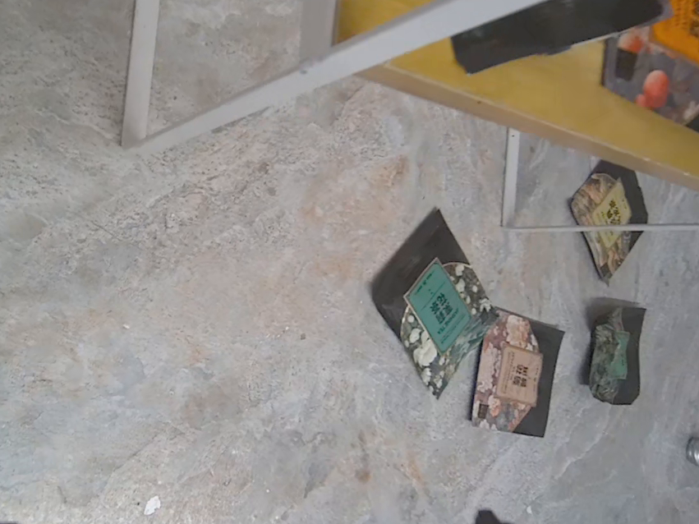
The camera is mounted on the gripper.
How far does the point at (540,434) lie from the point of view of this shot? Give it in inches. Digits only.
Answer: 17.8
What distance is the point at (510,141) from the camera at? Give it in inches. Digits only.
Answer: 16.6
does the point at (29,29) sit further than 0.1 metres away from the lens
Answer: yep
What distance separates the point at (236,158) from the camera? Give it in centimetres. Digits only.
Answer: 28.5
